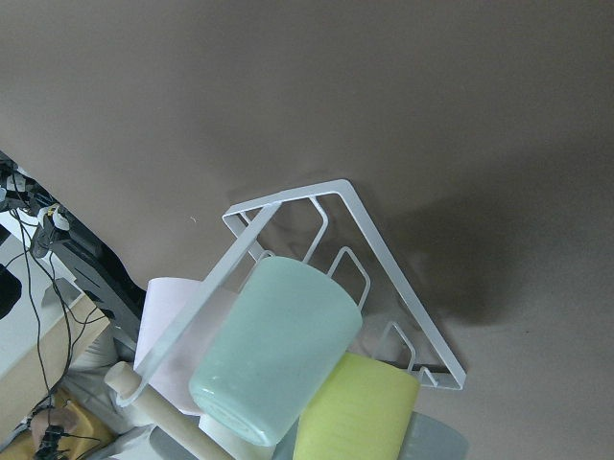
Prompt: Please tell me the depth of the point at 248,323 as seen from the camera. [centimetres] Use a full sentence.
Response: From where the picture was taken, the point at 248,323 is about 23.9 cm away.

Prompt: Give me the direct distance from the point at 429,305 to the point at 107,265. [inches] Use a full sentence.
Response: As the crow flies, the point at 429,305 to the point at 107,265 is 17.9 in.

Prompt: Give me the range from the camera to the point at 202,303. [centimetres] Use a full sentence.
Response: Measured from the camera, the point at 202,303 is 27.5 cm away.

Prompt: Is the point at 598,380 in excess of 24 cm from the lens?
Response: yep

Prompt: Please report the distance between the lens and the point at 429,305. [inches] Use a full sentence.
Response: The point at 429,305 appears at a camera distance of 14.0 in.

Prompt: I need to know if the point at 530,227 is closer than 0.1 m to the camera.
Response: nope

